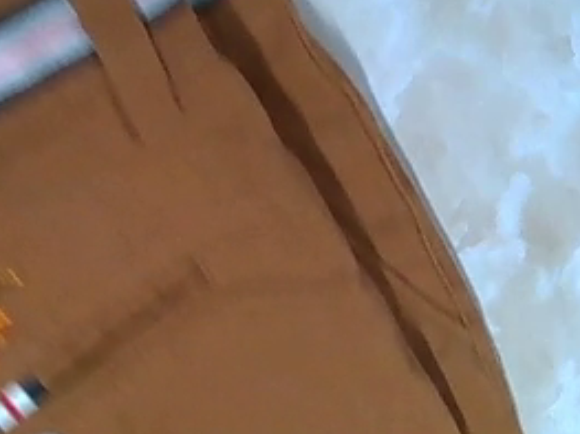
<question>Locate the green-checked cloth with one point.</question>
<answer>I don't see a green-checked cloth.</answer>
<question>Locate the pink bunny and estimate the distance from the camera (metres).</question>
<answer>The camera can't see the pink bunny from here.</answer>
